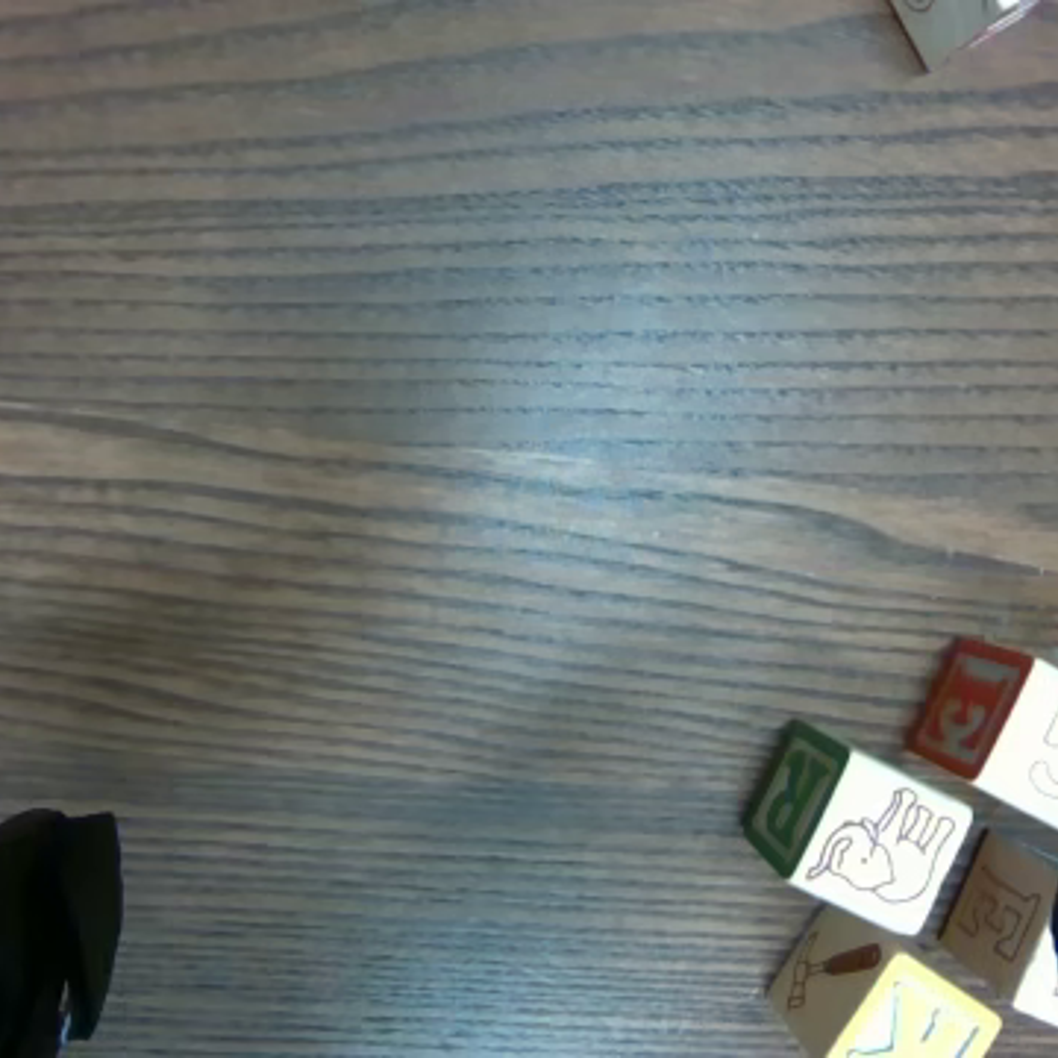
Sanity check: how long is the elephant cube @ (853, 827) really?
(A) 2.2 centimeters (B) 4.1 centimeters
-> B
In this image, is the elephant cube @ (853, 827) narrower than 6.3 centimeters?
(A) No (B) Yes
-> B
